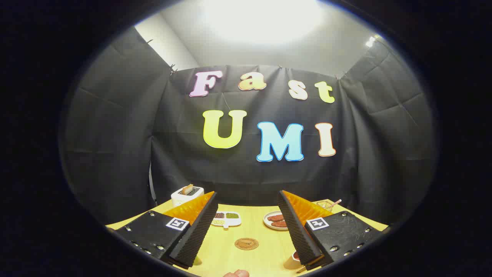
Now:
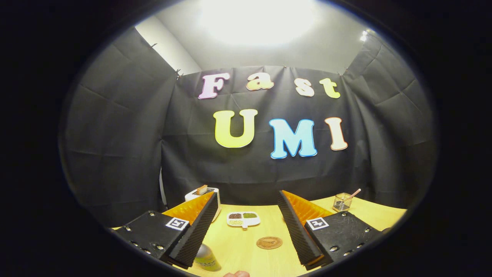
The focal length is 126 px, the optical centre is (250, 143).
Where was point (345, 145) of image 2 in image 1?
[333, 152]
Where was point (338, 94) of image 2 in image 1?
[332, 99]
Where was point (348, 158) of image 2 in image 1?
[335, 164]
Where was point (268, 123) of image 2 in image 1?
[257, 126]
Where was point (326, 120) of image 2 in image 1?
[316, 125]
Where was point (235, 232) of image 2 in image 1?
[216, 232]
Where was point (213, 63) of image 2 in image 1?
[210, 59]
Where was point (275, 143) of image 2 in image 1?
[262, 146]
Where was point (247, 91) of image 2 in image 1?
[239, 91]
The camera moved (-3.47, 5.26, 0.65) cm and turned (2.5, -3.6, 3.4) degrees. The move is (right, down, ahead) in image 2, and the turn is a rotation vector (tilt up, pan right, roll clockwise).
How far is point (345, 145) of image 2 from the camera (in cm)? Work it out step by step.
In image 1: (333, 152)
Lens distortion: too large to triangulate
Depth by eye ≈ 81.2 cm
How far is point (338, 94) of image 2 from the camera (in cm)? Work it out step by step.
In image 1: (332, 99)
Lens distortion: too large to triangulate
Depth by eye ≈ 94.0 cm
